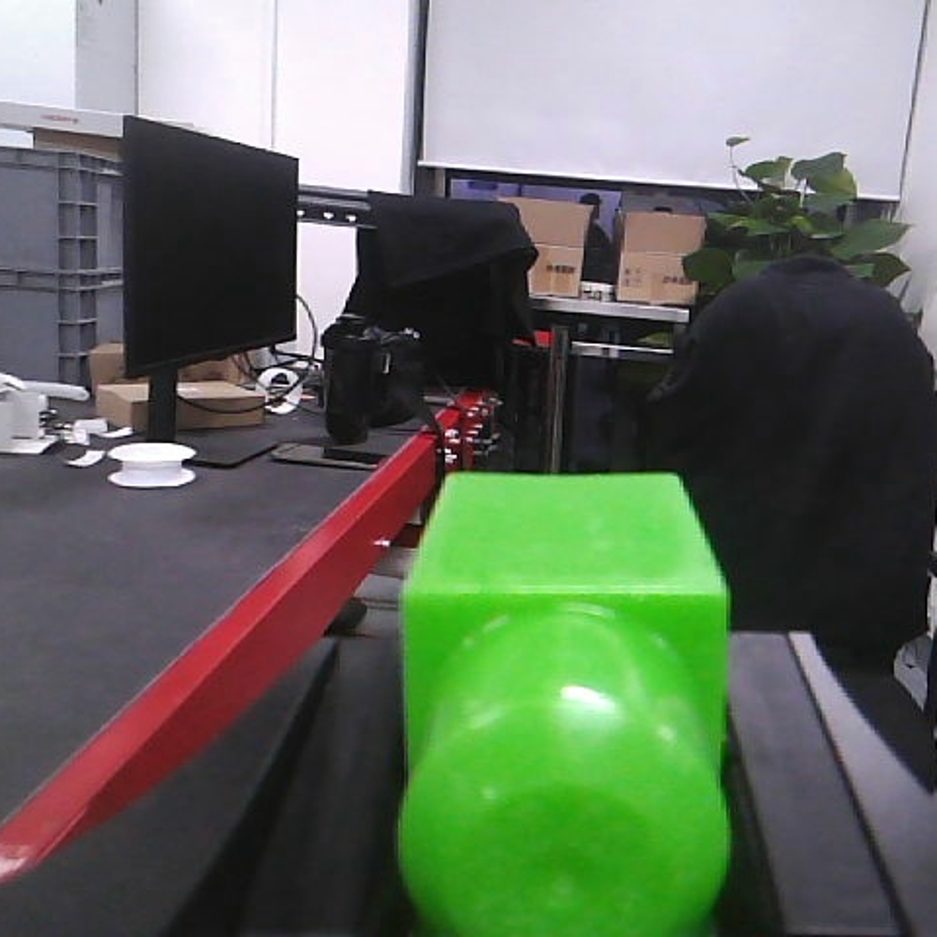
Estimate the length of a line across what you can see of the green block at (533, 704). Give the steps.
True span ≈ 2.8 cm
Edges: (405, 704), (727, 704)
Span in the image = 727 - 405 = 322 px
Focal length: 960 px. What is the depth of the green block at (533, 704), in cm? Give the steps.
Distance = focal length × true span / span in the image = 960 × 2.8 / 322 = 8.3 cm
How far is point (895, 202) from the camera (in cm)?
330.5
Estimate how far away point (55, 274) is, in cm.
171.3
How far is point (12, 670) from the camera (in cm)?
72.2
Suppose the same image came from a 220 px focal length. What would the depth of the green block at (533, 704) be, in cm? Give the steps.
Distance = focal length × true span / span in the image = 220 × 2.8 / 322 = 1.9 cm
